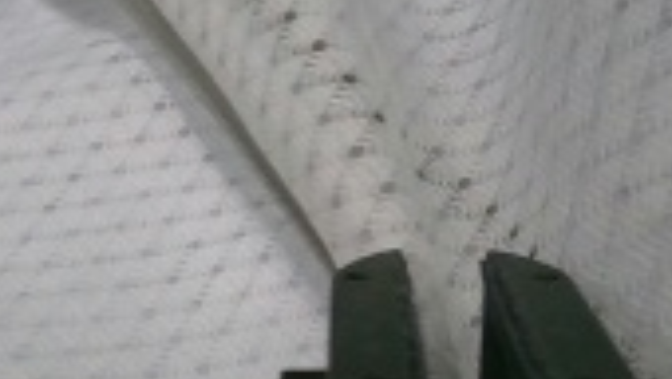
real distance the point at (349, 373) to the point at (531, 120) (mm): 74
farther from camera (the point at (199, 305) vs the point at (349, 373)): point at (199, 305)
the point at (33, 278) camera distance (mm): 151
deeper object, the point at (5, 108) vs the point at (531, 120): point at (5, 108)
